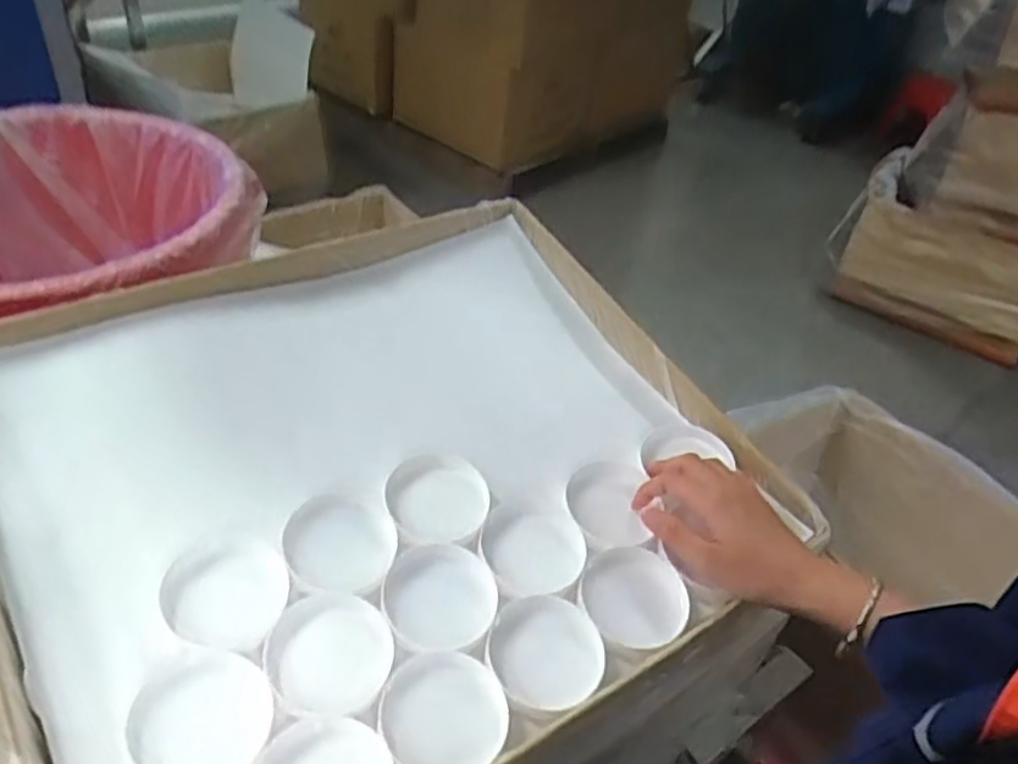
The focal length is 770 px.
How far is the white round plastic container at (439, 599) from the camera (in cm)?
52.1
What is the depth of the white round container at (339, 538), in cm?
53.5
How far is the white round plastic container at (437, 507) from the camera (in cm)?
57.3
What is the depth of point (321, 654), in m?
0.474
